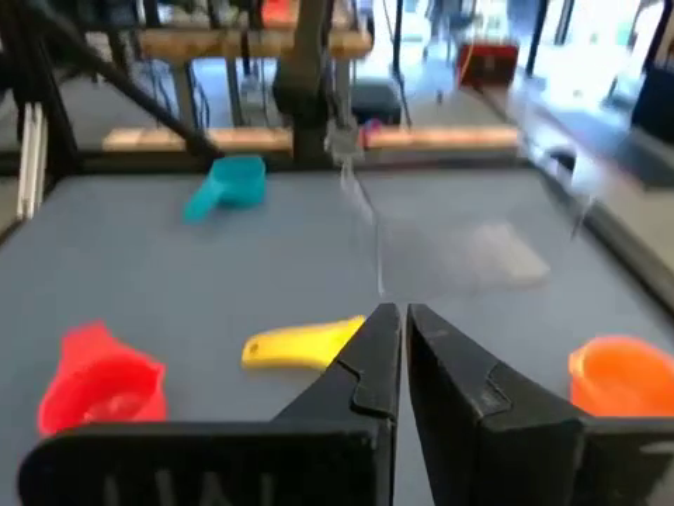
Is the hand placed to the left of the red cup near (104,388)? Reply YES or NO. NO
is the robot hand on the right or left of the orange cup near (631,381) in this shot? Left
